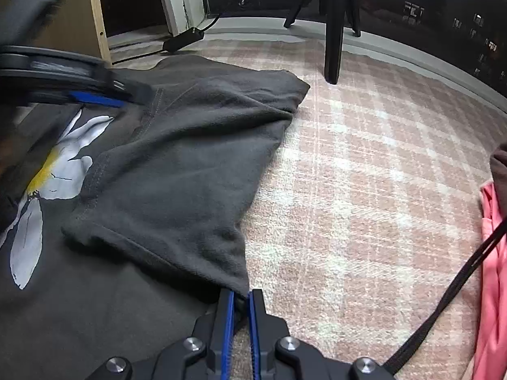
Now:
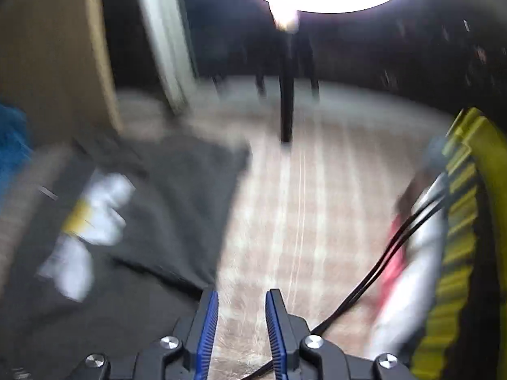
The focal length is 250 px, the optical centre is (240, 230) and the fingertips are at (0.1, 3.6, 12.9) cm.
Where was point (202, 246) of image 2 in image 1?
[224, 225]
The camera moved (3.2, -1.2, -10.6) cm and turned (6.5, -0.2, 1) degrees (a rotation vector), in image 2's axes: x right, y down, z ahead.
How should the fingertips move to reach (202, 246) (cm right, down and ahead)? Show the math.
Match in image 1: (224, 225)
Lens distortion: small
Without the rotation = (224, 225) rotated by (-6.5, 0.2, -1) degrees = (225, 254)
Disparity in x = 225 - 202 = 23 px
Pixels from centre = 225 - 240 = -15 px
Depth = (focal length * move right - pixels from centre * move ahead) / disparity = (250 * 3.2 - (-15) * (-10.6)) / 23 = (800 - 159) / 23 = 641 / 23 = 27.9 cm
Right of the camera = (x - centre x) * depth / focal length = (202 - 240) * 27.9 / 250 = -4.2 cm
Down from the camera = (y - centre y) * depth / focal length = (246 - 230) * 27.9 / 250 = 1.8 cm
From the fingertips = (right, down, depth) - fingertips = (-4.2, 1.8, 27.9) - (0.1, 3.6, 12.9) = (-4.3, -1.8, 15.0) cm
Between the fingers? no
